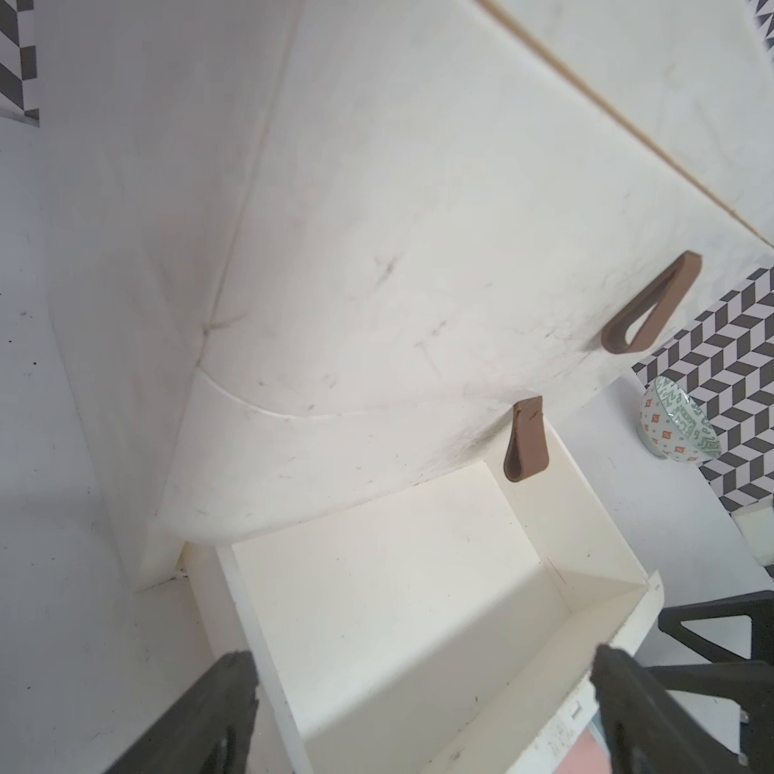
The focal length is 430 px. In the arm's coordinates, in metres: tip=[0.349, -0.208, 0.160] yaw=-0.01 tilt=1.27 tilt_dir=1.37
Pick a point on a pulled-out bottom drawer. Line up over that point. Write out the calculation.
Pulled-out bottom drawer: at (422, 614)
Going straight down, the gripper lands at: (293, 718)
Offset right in the image ≈ 0.094 m
Offset up in the image ≈ 0.068 m
Image right, in the arm's axes = (cos(yaw), sin(yaw)) = (cos(-0.01), sin(-0.01)) = (1.000, -0.010)
Image up, in the arm's axes = (-sin(yaw), cos(yaw)) = (0.010, 1.000)
Move = offset right · image right + offset up · image up = 0.094 · (1.000, -0.010) + 0.068 · (0.010, 1.000) = (0.095, 0.067) m
Target = tip + move = (0.349, -0.208) + (0.095, 0.067) = (0.444, -0.141) m
Length of the move = √(0.095² + 0.067²) = 0.116 m
Lined up to begin with (within 0.02 m)? 0.116 ≥ 0.02, so no
